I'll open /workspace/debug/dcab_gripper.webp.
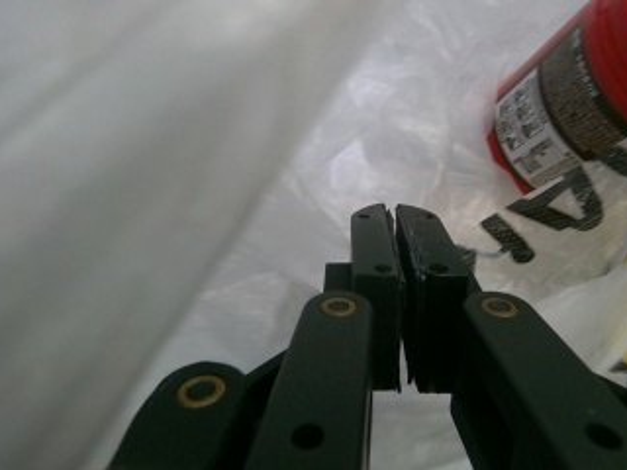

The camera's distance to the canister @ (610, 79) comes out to 11.9 cm.
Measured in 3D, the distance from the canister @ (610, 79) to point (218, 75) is 14.1 cm.
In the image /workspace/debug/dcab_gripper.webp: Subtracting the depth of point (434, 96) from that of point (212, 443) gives -12.7 cm.
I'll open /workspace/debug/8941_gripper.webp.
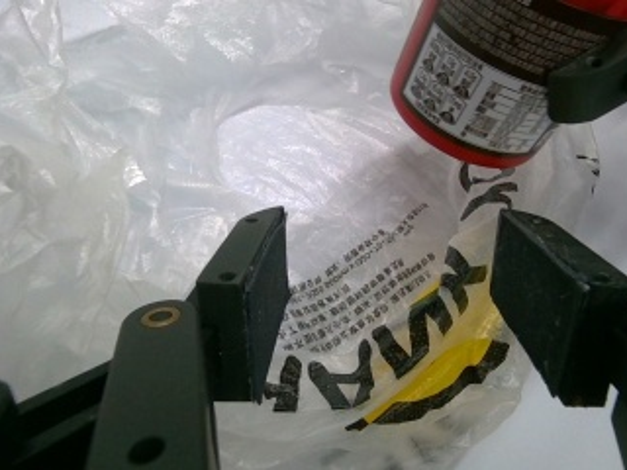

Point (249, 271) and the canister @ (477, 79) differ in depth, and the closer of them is point (249, 271).
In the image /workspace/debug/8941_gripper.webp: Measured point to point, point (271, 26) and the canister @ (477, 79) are 15.8 cm apart.
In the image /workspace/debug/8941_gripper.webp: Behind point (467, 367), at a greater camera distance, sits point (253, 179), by 6.5 cm.
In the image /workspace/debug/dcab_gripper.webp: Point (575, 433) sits 4.5 cm from the camera.
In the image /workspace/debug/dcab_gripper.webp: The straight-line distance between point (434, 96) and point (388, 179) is 4.4 cm.
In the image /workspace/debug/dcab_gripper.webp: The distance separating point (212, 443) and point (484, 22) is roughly 21.7 cm.
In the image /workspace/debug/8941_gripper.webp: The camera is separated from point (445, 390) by 12.3 cm.
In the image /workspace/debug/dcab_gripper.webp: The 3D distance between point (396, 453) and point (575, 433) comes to 11.4 cm.
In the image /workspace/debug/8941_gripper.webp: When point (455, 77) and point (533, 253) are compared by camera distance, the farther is point (455, 77).
